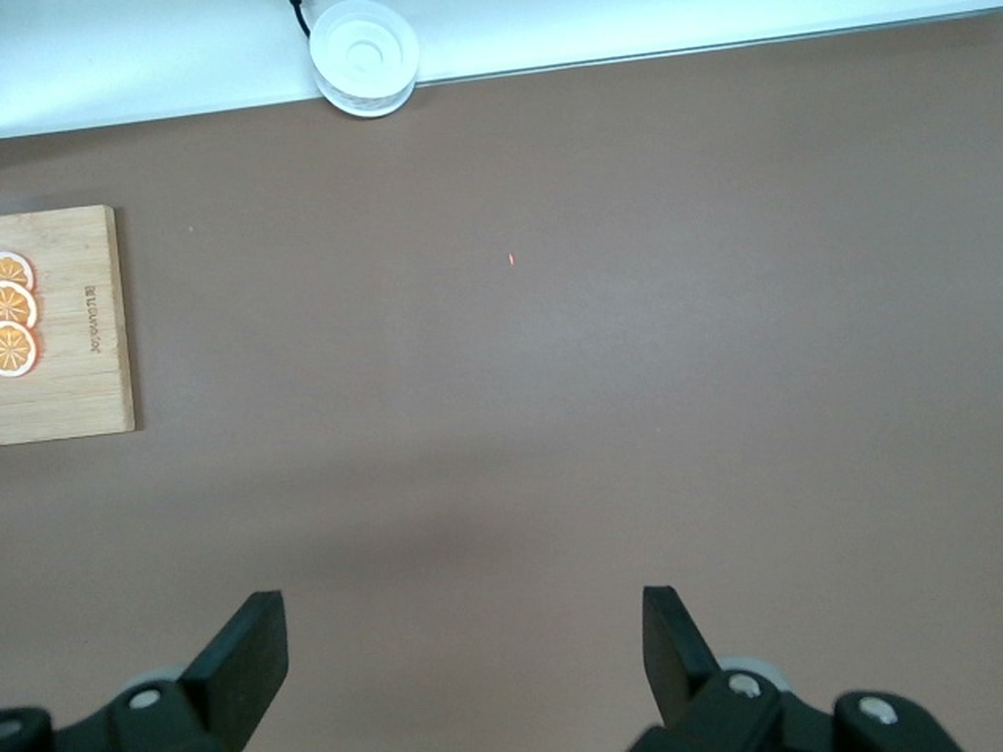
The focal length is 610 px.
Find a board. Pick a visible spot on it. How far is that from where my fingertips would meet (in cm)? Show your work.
Where the fingertips would meet: pixel (465, 599), depth: about 16.4 cm
Board: pixel (71, 392), depth: about 62.0 cm
Ahead = object depth - fingertip depth = 62.0 - 16.4 = 45.6 cm
Right of the fingertips: about -43.7 cm
Down from the fingertips: about -4.5 cm
Straight-line distance = sqrt(ahead^2 + right^2 + down^2) = sqrt(45.6^2 + (-43.7)^2 + (-4.5)^2) = 63.3 cm
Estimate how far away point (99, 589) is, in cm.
63.6
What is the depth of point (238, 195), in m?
0.639
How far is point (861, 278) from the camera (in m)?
0.619
